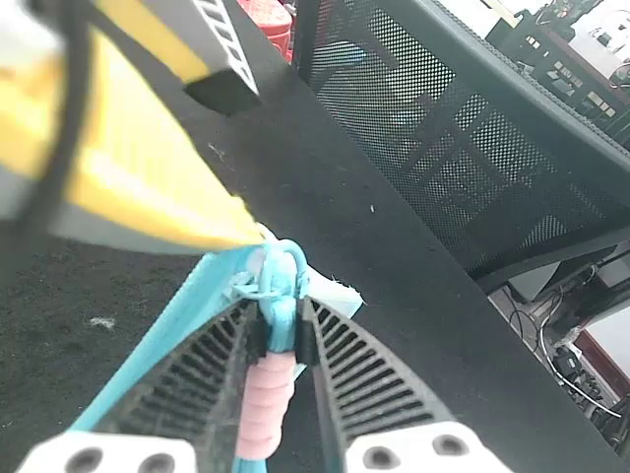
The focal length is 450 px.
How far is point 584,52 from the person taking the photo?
1011mm

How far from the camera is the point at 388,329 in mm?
416

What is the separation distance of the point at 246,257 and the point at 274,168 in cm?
34.7

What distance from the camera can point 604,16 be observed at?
1.183m

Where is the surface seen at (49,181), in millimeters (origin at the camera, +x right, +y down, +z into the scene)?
(-39, -7, 67)

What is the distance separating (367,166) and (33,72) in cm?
50.3

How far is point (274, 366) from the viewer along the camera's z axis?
14.0 cm

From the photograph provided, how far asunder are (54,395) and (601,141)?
0.454 m

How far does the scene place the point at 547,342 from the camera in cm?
137.8

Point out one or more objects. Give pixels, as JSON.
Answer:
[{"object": "black mesh panel", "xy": [443, 148]}]

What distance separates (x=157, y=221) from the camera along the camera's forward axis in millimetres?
86

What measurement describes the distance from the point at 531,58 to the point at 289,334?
116.0cm

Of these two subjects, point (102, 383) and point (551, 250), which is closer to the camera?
point (102, 383)

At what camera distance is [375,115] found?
551mm

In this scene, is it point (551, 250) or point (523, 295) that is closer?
point (551, 250)

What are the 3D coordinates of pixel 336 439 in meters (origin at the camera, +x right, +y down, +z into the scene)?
(0.005, 0.039, 0.084)

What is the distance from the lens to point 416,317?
44.0cm

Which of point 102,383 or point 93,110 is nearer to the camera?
point 93,110
